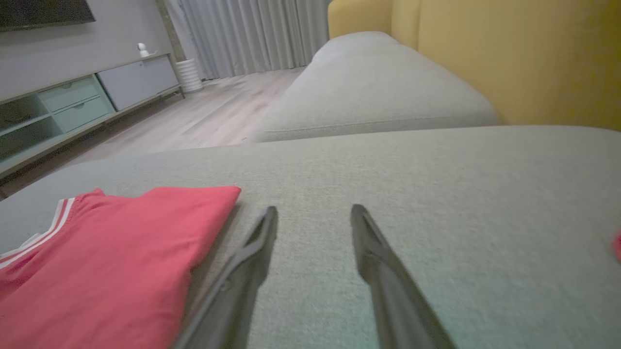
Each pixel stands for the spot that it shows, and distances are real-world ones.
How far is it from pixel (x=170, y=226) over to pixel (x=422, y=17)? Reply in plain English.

A straight line from pixel (x=170, y=226) to pixel (x=422, y=17) would be 148.3 centimeters long.

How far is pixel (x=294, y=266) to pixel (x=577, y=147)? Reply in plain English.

Measured point to point, pixel (x=294, y=266) and pixel (x=577, y=147) are 34.5 centimeters apart.

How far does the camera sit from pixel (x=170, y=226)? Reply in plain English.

The camera is separated from pixel (x=170, y=226) by 19.2 centimeters.

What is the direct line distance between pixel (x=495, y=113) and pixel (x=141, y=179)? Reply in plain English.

The estimated distance from pixel (x=141, y=179) to pixel (x=495, y=113) is 66.9 centimeters.

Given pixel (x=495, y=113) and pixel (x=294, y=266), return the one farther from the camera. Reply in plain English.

Checking pixel (x=495, y=113) against pixel (x=294, y=266), the farther from the camera turns out to be pixel (x=495, y=113).

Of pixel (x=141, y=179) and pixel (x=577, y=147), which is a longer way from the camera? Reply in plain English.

Comparing how far pixel (x=141, y=179) and pixel (x=577, y=147) are from the camera, the farther is pixel (x=141, y=179).

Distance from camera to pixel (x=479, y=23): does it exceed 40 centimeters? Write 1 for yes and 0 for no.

1

